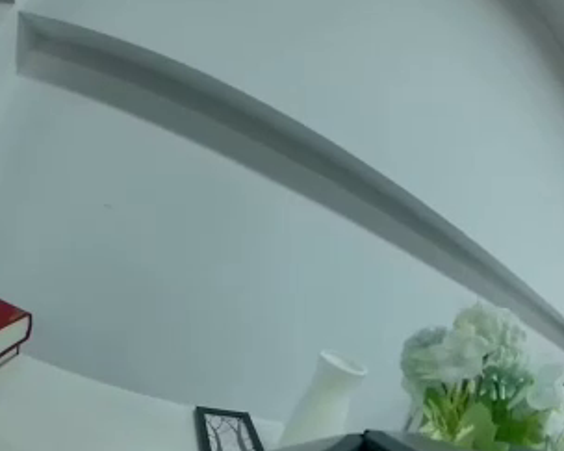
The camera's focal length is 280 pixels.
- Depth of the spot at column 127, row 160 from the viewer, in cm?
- Depth: 89.2 cm.
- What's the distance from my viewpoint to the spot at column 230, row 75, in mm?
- I'd estimate 816 mm.
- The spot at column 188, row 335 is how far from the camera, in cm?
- About 90.2 cm.
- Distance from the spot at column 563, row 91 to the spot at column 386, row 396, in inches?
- Somewhere around 83.1 in.
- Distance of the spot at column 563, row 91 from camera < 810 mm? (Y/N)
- N
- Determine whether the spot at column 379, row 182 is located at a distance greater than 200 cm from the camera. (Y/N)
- N
